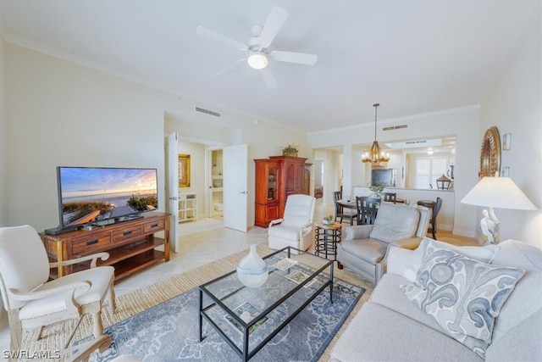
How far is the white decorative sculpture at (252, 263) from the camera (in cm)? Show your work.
Opposite edges: (252, 244), (252, 288)
Actual size ≈ 36.7 cm
Size in pixels = 288 - 244 = 44 px
Focal length ≈ 200 px
Depth = focal length × actual size / size in pixels = 200 × 36.7 / 44 = 166.8 cm
